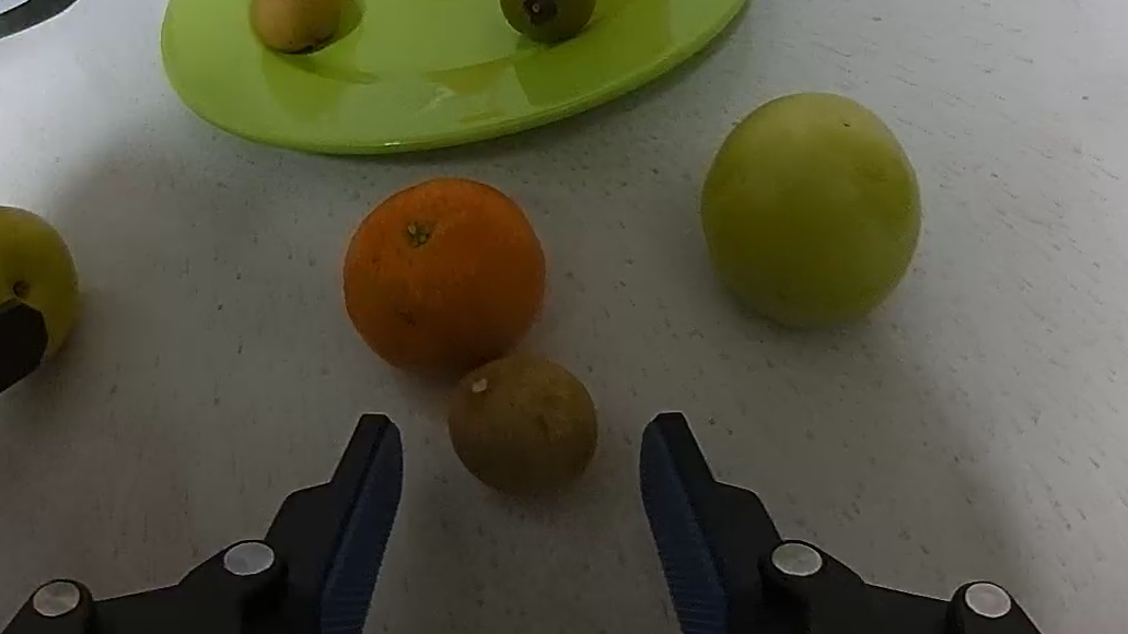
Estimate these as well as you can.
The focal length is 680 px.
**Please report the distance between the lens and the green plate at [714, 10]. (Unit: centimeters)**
approximately 17.9 centimeters

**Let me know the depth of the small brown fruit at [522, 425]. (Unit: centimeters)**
approximately 11.7 centimeters

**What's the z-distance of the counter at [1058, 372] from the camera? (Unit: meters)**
approximately 0.126 meters

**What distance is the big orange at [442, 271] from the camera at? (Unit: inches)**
approximately 4.9 inches

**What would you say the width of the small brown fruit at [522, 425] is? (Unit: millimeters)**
approximately 27 millimeters

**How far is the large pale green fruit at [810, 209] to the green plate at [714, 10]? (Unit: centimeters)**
approximately 8.6 centimeters

